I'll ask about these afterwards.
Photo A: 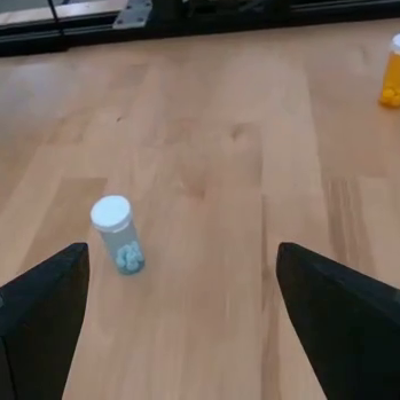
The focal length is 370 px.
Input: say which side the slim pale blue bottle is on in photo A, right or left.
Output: left
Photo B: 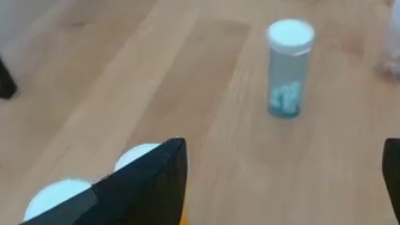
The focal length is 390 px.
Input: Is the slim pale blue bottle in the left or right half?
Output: right
